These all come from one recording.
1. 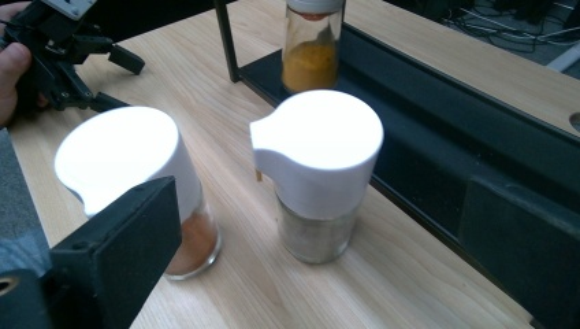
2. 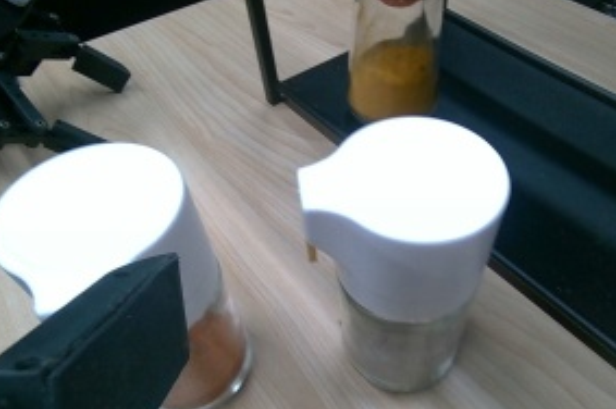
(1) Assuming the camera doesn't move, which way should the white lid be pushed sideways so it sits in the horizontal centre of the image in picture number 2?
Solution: right
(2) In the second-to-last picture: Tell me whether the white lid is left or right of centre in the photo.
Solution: left
